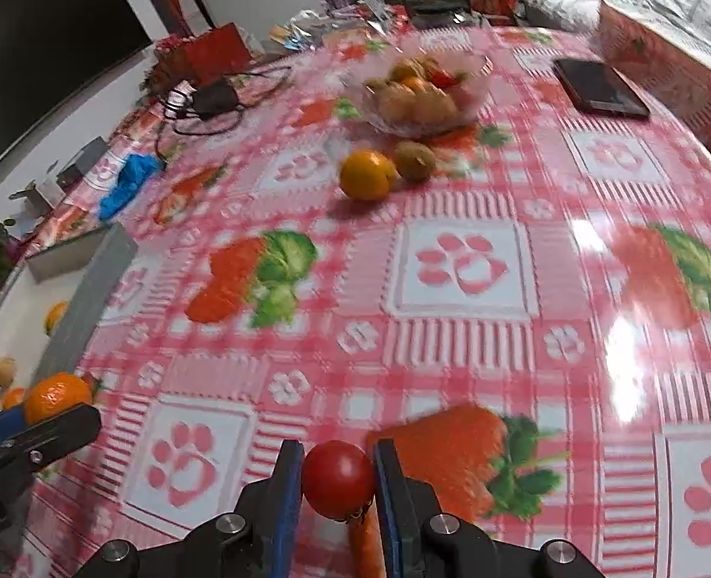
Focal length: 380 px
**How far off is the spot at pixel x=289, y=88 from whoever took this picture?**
About 19.0 inches.

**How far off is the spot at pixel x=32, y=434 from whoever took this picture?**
About 4.0 inches.

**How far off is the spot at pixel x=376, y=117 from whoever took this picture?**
About 11.5 inches.

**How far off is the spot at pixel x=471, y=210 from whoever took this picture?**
About 8.7 inches.

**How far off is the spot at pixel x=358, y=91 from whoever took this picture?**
About 11.0 inches.

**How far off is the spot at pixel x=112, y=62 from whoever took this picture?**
About 72.9 inches.

